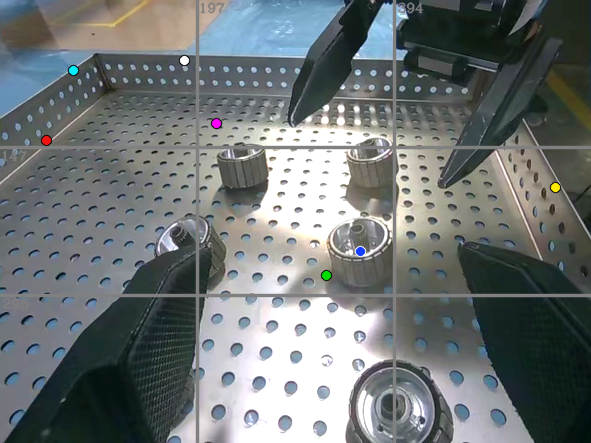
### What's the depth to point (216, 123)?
Approximately 348 mm.

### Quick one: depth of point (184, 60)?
Approximately 377 mm.

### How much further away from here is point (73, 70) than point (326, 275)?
Approximately 147 mm.

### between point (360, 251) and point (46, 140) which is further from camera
Point (46, 140).

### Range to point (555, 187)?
Approximately 218 mm.

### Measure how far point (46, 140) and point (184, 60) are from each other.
Approximately 154 mm.

